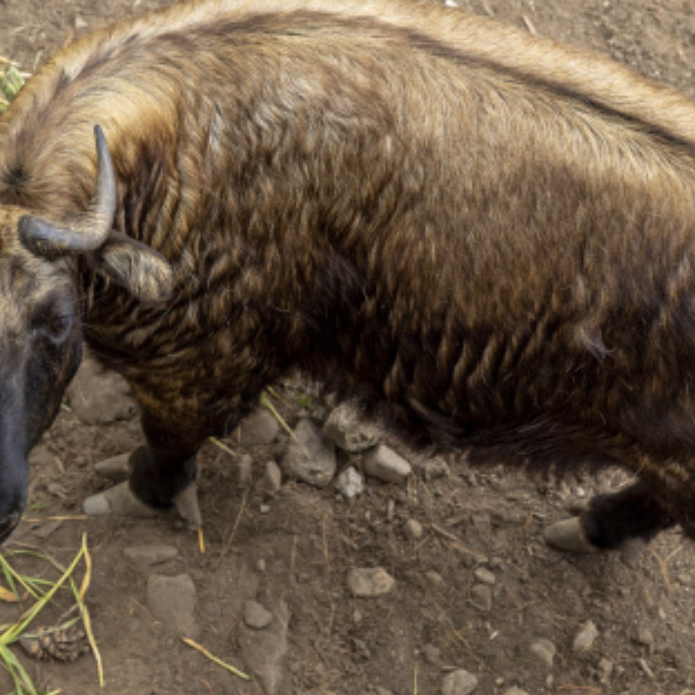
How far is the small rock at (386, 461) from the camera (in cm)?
507.4
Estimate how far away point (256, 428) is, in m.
5.160
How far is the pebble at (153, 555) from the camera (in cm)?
479.7
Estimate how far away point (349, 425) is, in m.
5.051
